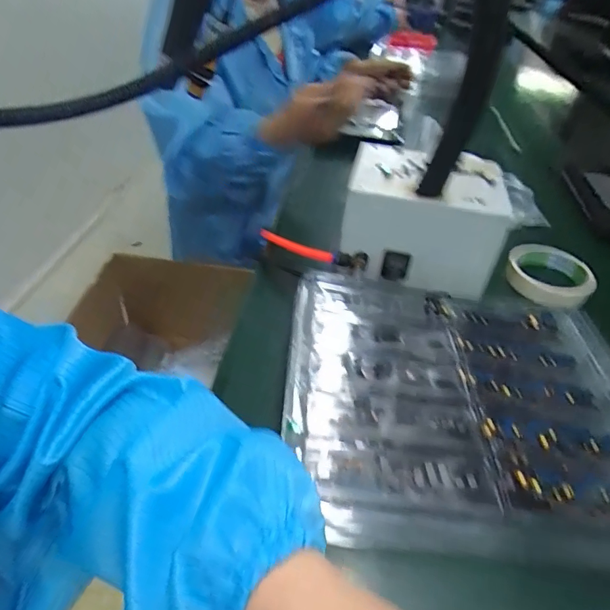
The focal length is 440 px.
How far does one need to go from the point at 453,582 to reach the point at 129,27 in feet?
2.83

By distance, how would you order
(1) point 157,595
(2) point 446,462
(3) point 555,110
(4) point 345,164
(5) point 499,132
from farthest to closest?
(3) point 555,110
(5) point 499,132
(4) point 345,164
(2) point 446,462
(1) point 157,595

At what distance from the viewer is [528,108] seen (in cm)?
145.8

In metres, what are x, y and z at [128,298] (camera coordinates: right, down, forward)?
(-0.324, -0.011, 0.807)

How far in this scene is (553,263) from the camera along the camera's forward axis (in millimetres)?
522

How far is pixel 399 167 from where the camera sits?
0.48 metres

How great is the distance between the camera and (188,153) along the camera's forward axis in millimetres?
660

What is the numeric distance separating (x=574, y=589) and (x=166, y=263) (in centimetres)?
70.3

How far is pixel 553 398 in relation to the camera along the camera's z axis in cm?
35.1

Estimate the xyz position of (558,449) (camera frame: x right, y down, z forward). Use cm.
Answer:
(18.0, 10.3, 31.3)

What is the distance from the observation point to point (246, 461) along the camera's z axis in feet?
0.72

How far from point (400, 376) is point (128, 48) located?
0.74 meters

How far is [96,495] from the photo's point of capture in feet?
0.83

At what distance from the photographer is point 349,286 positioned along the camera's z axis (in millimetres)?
415

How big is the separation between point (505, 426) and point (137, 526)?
251 millimetres

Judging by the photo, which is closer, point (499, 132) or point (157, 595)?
point (157, 595)

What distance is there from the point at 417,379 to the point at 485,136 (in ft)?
2.21

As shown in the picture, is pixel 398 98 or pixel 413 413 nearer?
pixel 413 413

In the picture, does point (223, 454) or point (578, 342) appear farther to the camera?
point (578, 342)

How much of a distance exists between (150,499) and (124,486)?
16 millimetres

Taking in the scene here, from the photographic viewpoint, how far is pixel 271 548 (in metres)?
0.21

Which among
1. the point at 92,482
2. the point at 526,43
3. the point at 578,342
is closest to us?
the point at 92,482

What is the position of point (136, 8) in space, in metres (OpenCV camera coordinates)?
(-0.268, -0.471, 0.700)
